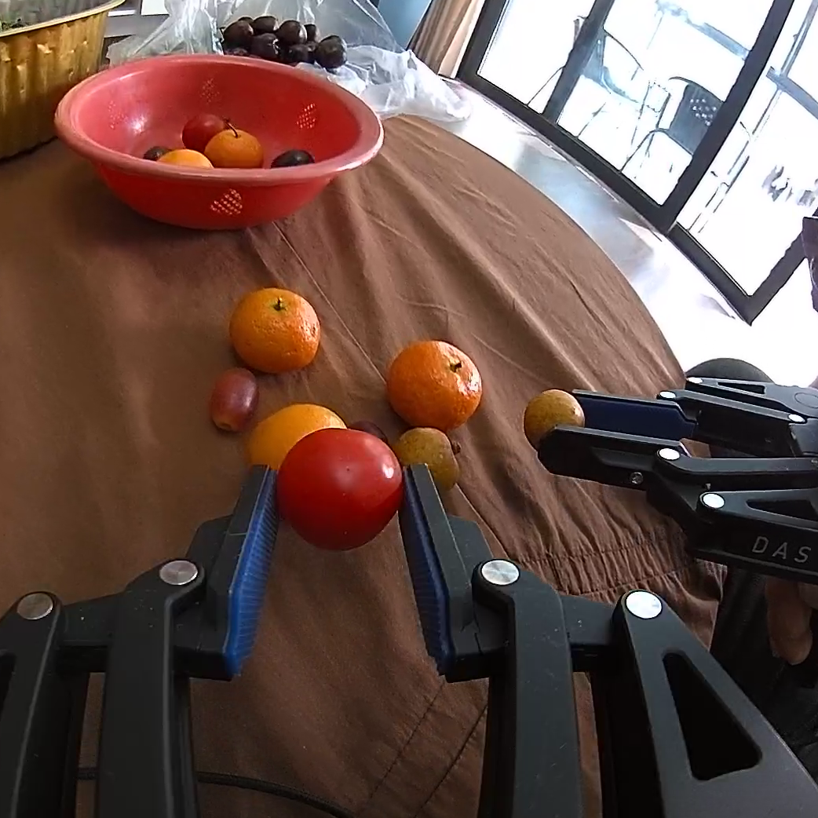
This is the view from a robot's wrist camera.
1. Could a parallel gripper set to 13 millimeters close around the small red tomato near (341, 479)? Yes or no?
No.
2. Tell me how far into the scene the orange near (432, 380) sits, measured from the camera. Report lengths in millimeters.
About 189 millimeters.
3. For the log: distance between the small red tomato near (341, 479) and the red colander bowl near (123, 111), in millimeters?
About 297 millimeters.
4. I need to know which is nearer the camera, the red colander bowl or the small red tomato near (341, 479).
The small red tomato.
